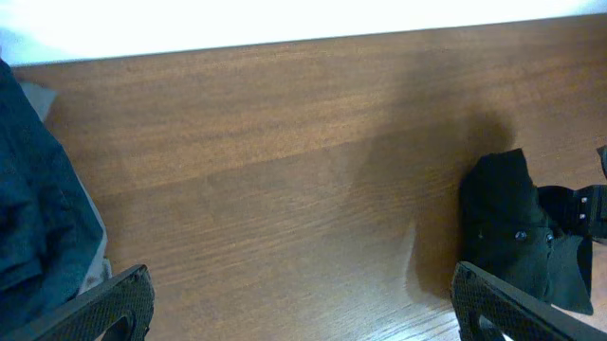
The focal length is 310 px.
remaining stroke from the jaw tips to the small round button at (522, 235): 21 cm
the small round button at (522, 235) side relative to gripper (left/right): right
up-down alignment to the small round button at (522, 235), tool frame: 15 cm down
